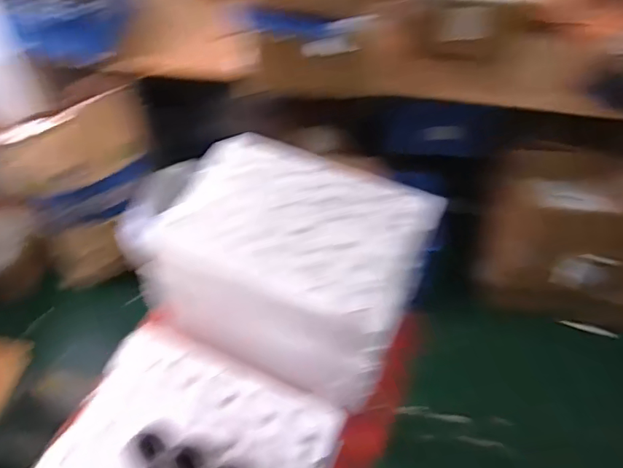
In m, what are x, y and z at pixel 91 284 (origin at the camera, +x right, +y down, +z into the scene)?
(-0.767, 0.178, 1.730)

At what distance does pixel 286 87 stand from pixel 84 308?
1035mm

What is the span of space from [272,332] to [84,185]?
1.102 m

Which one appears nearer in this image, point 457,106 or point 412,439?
point 412,439

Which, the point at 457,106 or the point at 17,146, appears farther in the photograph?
the point at 457,106

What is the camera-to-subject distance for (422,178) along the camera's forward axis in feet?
6.054

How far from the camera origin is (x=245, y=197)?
2.755 ft

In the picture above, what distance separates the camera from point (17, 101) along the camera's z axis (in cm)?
150.2

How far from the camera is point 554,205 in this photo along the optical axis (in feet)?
5.342

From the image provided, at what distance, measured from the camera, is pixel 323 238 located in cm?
80.7

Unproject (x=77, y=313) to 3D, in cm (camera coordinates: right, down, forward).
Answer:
(-82.3, 27.9, 173.6)

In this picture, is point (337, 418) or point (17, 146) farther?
point (17, 146)

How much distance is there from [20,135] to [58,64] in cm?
23.4

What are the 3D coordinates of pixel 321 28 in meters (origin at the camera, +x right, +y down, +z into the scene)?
(0.024, -0.506, 1.292)

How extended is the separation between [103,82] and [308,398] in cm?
117.9

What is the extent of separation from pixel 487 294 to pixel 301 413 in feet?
4.662

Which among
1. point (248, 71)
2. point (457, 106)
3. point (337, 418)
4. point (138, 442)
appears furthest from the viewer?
point (457, 106)

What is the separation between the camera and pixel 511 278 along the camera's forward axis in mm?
1854

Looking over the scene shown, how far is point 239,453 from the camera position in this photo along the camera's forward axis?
73.6 centimetres

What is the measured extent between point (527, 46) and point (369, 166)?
2.143 feet

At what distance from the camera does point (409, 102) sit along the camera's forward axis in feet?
5.664

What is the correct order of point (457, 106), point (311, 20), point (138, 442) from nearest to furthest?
point (138, 442)
point (311, 20)
point (457, 106)

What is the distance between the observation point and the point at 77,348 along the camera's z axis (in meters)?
1.740
